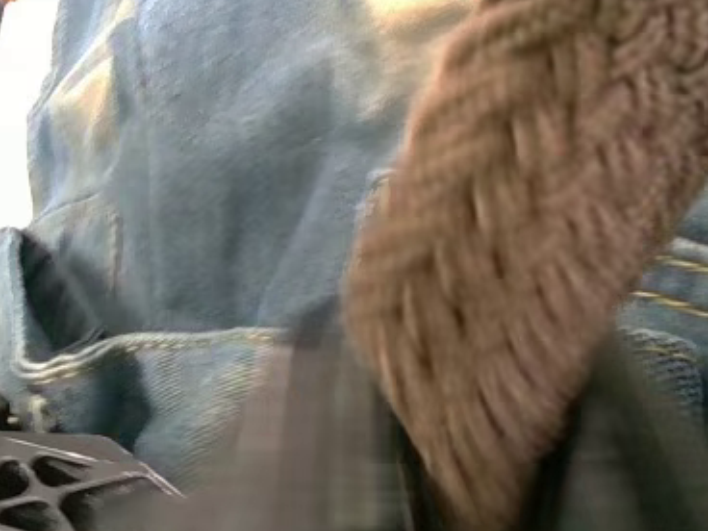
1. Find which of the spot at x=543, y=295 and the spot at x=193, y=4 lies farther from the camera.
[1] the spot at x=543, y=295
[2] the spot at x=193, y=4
2
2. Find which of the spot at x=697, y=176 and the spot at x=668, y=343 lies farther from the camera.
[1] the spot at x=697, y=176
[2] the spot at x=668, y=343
2
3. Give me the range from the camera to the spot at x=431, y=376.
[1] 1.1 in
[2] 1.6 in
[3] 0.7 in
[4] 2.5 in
4
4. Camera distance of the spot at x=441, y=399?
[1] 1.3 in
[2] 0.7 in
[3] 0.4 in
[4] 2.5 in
4
